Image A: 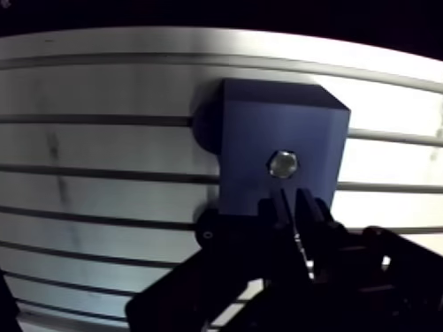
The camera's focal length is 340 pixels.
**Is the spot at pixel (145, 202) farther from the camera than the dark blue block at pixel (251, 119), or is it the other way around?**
spot at pixel (145, 202)

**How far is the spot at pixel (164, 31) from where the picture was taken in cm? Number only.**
23.3

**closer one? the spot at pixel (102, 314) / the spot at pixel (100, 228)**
spot at pixel (100, 228)

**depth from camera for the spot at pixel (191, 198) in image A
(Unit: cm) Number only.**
29.4

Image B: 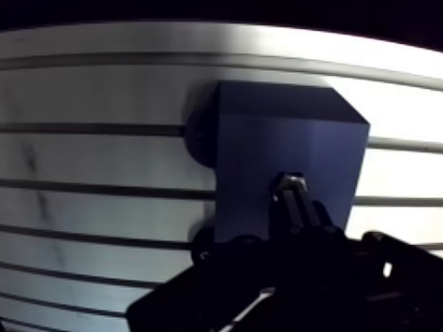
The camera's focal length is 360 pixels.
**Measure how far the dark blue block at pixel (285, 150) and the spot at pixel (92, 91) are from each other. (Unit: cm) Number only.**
13.9

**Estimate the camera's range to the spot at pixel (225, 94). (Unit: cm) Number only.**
19.2

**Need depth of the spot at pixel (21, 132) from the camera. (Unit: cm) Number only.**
24.4

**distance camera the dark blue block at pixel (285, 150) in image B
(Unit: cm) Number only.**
17.1

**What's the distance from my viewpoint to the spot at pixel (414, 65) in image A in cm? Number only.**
23.7

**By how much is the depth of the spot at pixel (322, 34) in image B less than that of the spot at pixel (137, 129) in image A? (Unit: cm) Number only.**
5.6

